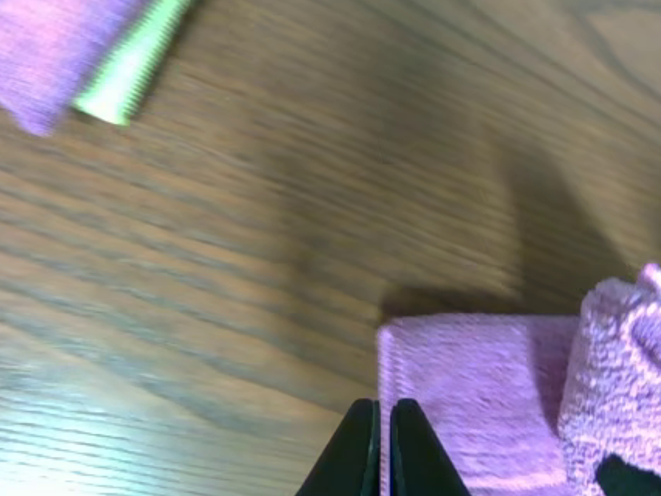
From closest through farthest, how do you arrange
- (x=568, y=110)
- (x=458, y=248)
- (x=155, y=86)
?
(x=155, y=86)
(x=458, y=248)
(x=568, y=110)

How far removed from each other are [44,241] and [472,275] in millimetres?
180

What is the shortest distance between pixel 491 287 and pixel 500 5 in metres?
0.147

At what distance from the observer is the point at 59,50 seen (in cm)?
16.6

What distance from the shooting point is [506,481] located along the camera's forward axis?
192 mm

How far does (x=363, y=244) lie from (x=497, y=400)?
8.7 cm

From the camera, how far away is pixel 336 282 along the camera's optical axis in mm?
221

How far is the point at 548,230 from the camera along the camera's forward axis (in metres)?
0.246

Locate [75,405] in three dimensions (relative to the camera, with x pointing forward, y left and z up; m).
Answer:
(0.196, 0.094, -0.058)

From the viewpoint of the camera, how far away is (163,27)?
0.626 ft

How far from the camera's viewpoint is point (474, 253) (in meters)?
0.236

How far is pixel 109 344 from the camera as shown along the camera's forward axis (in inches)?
7.91

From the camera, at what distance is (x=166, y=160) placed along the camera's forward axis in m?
0.212

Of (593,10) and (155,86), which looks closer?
(155,86)

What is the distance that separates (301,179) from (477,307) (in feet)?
0.333

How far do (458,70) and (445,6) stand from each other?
0.033 m

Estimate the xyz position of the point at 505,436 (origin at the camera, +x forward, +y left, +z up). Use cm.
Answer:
(19.1, -6.9, -7.4)

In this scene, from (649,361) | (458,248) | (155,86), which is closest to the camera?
(649,361)

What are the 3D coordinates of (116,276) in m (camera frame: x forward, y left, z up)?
(0.204, 0.082, -0.011)

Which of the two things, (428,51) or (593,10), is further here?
(593,10)

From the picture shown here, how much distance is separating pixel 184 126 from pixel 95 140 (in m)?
0.034

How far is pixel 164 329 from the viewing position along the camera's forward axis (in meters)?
0.206

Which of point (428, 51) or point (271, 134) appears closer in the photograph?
point (271, 134)
